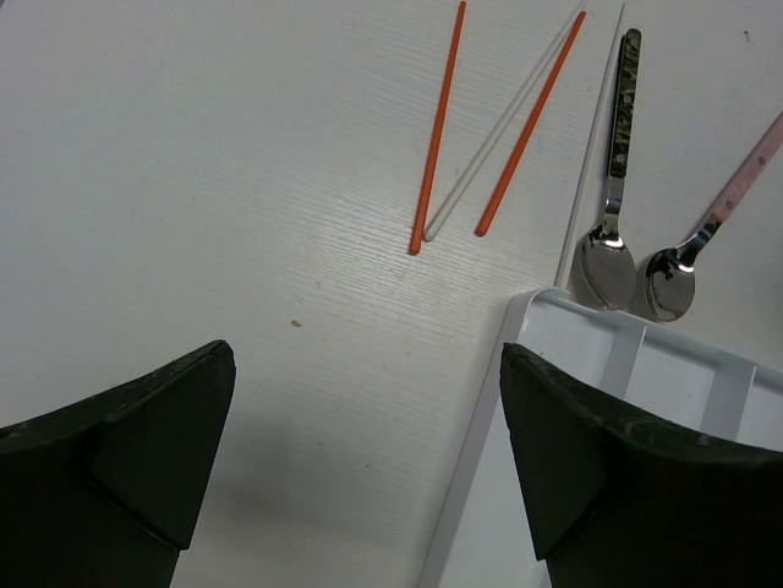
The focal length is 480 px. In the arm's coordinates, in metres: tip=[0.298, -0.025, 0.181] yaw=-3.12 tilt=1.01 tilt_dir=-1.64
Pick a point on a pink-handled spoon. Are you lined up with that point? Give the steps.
Pink-handled spoon: pixel (669, 275)
Going straight down, the gripper lands at: (339, 355)
Error right in the image ≈ 0.224 m
Error up in the image ≈ 0.055 m
Image right, in the arm's axes = (cos(yaw), sin(yaw)) = (cos(-3.12), sin(-3.12)) = (-1.000, -0.022)
Image up, in the arm's axes = (-sin(yaw), cos(yaw)) = (0.022, -1.000)
Move = error right × image right + error up × image up = 0.224 × (-1.000, -0.022) + 0.055 × (0.022, -1.000) = (-0.223, -0.060) m
Target = tip + move = (0.298, -0.025) + (-0.223, -0.060) = (0.075, -0.085) m
Length of the move = √((-0.223)² + (-0.060)²) = 0.231 m
Lined up (within 0.02 m)? 0.231 ≥ 0.02, so no
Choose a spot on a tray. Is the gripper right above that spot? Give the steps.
Tray: pixel (680, 379)
Going straight down, the gripper lands at: (339, 355)
Error right in the image ≈ 0.240 m
Error up in the image ≈ -0.016 m
Image right, in the arm's axes = (cos(yaw), sin(yaw)) = (cos(-3.12), sin(-3.12)) = (-1.000, -0.022)
Image up, in the arm's axes = (-sin(yaw), cos(yaw)) = (0.022, -1.000)
Move = error right × image right + error up × image up = 0.240 × (-1.000, -0.022) + (-0.016) × (0.022, -1.000) = (-0.240, 0.011) m
Target = tip + move = (0.298, -0.025) + (-0.240, 0.011) = (0.058, -0.014) m
Length of the move = √((-0.240)² + 0.011²) = 0.240 m
Lined up (within 0.02 m)? 0.240 ≥ 0.02, so no
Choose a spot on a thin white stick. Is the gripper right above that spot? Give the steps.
Thin white stick: pixel (502, 125)
Going straight down, the gripper lands at: (339, 355)
Error right in the image ≈ 0.113 m
Error up in the image ≈ 0.163 m
Image right, in the arm's axes = (cos(yaw), sin(yaw)) = (cos(-3.12), sin(-3.12)) = (-1.000, -0.022)
Image up, in the arm's axes = (-sin(yaw), cos(yaw)) = (0.022, -1.000)
Move = error right × image right + error up × image up = 0.113 × (-1.000, -0.022) + 0.163 × (0.022, -1.000) = (-0.109, -0.165) m
Target = tip + move = (0.298, -0.025) + (-0.109, -0.165) = (0.189, -0.190) m
Length of the move = √((-0.109)² + (-0.165)²) = 0.198 m
Lined up (within 0.02 m)? 0.198 ≥ 0.02, so no
